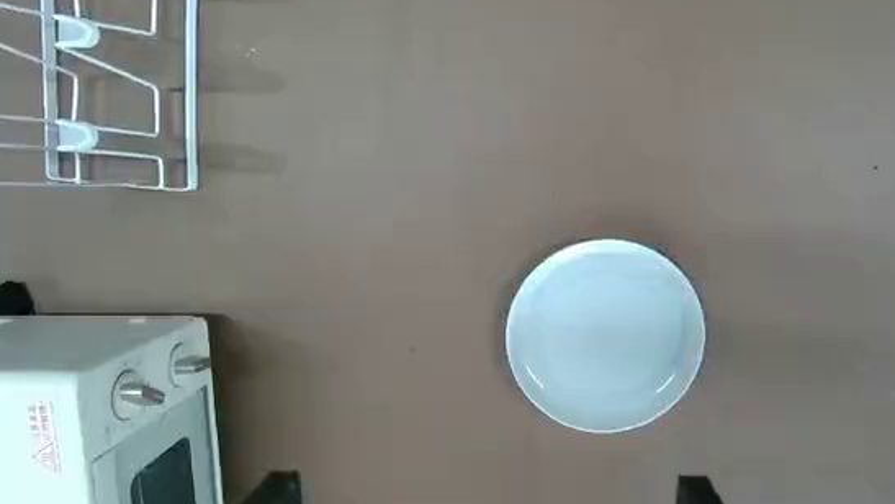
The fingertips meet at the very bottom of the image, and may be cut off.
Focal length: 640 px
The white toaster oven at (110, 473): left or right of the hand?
left
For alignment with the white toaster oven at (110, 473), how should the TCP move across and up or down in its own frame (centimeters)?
left 28.9 cm / down 12.2 cm
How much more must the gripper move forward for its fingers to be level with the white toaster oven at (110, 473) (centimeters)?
about 26.9 cm
